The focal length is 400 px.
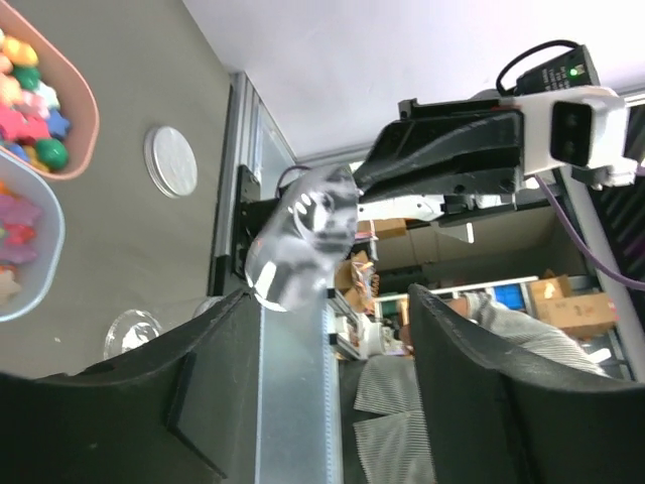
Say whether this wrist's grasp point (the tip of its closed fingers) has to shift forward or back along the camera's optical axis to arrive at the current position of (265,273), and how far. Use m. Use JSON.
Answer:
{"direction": "forward", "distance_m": 0.041}

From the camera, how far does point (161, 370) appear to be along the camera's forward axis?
0.071 meters

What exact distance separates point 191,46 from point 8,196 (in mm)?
419

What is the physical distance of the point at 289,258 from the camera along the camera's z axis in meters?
0.199

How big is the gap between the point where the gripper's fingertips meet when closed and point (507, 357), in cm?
7.8

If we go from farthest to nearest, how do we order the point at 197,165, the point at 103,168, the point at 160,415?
1. the point at 197,165
2. the point at 103,168
3. the point at 160,415

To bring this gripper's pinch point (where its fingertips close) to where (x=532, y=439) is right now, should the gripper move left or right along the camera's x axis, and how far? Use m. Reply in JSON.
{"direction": "right", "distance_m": 0.028}

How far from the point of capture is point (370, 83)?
2.584ft

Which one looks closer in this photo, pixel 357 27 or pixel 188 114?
pixel 188 114

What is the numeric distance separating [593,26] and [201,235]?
0.758 meters

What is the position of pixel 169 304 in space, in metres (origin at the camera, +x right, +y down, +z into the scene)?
(-0.178, 0.069, 0.442)

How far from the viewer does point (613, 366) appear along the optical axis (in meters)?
3.186

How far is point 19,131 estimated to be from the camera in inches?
10.60

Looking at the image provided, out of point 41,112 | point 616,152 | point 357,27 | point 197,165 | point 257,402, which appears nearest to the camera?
point 616,152

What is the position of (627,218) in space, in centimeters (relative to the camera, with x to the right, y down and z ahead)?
(256.8, -21.0, 333.4)

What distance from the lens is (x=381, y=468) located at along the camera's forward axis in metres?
0.902

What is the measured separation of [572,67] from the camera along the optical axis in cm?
30.5

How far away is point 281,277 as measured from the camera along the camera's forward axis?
7.64 inches

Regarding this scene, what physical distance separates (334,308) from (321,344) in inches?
6.76

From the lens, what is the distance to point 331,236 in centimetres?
22.4

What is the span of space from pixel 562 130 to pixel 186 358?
28.1 cm

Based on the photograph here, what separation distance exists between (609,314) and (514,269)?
2.721ft

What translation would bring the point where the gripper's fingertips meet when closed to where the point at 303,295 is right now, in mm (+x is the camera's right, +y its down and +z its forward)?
(-13, 8, 55)

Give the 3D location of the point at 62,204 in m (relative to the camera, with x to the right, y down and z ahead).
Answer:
(-0.221, -0.032, 0.325)

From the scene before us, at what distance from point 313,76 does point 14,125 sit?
589 mm

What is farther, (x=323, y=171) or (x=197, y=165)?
(x=197, y=165)

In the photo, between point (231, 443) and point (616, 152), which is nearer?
point (231, 443)
